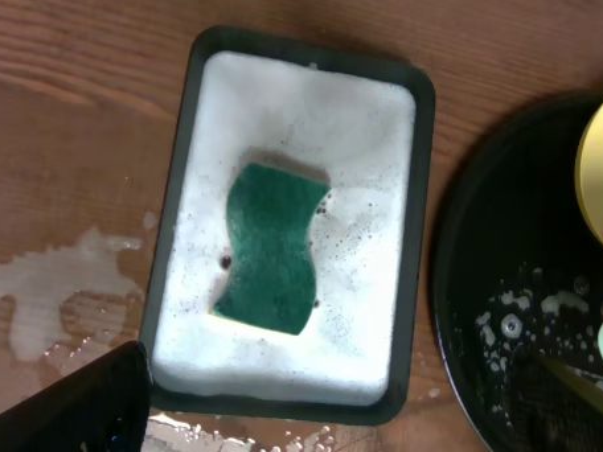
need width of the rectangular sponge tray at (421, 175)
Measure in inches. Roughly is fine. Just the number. 8
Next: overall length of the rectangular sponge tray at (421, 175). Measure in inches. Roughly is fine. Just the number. 11
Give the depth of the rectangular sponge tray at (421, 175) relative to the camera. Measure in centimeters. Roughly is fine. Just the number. 35
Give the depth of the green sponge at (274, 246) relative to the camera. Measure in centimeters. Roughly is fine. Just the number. 31
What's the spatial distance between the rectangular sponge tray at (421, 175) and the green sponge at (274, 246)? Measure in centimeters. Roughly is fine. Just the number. 13
